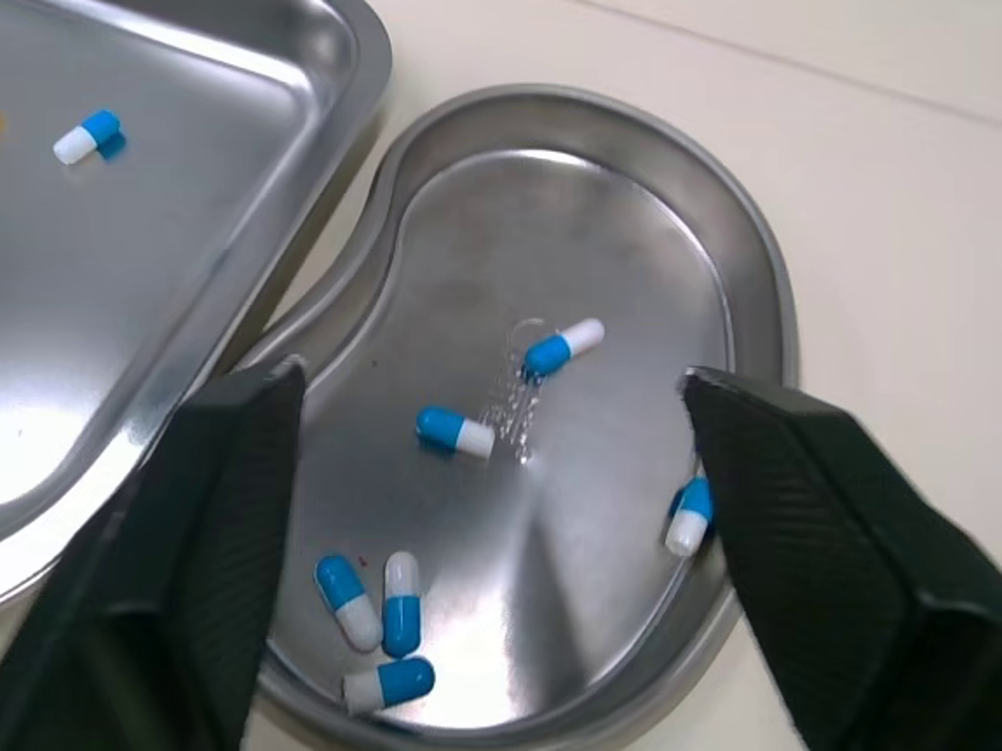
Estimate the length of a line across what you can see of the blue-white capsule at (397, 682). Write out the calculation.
Physical span: about 1.8 cm
Edge pixels: (343, 698), (433, 672)
Span in the image = sqrt((433 - 343)^2 + (698 - 672)^2) = 94 px
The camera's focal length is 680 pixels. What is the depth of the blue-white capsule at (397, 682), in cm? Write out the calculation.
Distance = focal length * physical span / span in the image = 680 * 1.8 / 94 = 13.0 cm
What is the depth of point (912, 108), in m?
0.24
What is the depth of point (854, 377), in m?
0.18
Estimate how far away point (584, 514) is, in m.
0.16
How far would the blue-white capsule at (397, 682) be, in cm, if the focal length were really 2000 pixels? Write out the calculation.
Distance = focal length * physical span / span in the image = 2000 * 1.8 / 94 = 38.3 cm
